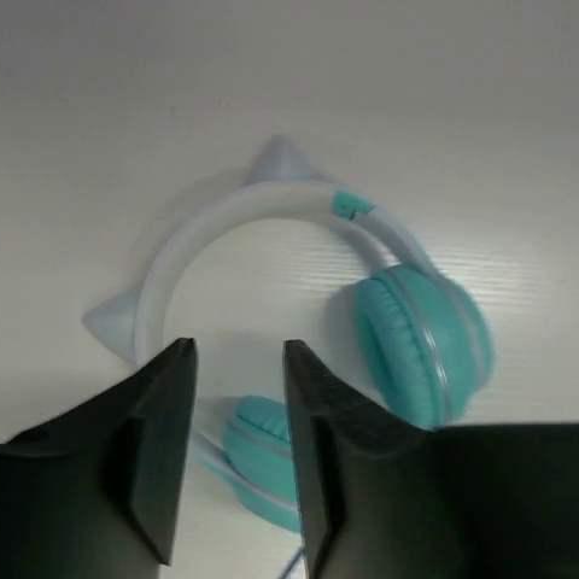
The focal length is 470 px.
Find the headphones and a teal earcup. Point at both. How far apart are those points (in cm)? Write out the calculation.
Headphones: at (422, 331), depth ≈ 21.6 cm
Teal earcup: at (427, 361), depth ≈ 21.4 cm
Gap across the image ≈ 1.4 cm
Depth gap = 21.6 − 21.4 = 0.2 cm
Total distance = √(gap across the image² + depth gap²) = √(1.4² + 0.2²) = 1.4 cm
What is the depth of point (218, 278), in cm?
29.1
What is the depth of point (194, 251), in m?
0.291
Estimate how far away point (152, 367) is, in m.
0.117
